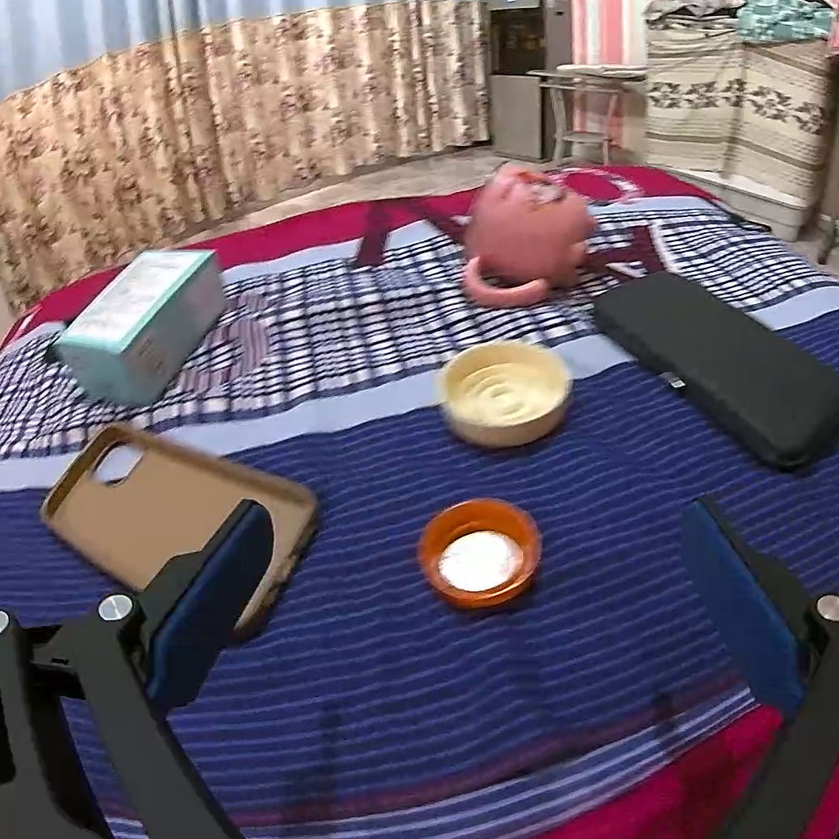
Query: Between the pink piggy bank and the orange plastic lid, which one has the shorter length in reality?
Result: The orange plastic lid
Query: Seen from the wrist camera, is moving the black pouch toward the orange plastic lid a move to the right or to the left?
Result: Left
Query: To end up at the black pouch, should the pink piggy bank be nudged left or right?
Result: Right
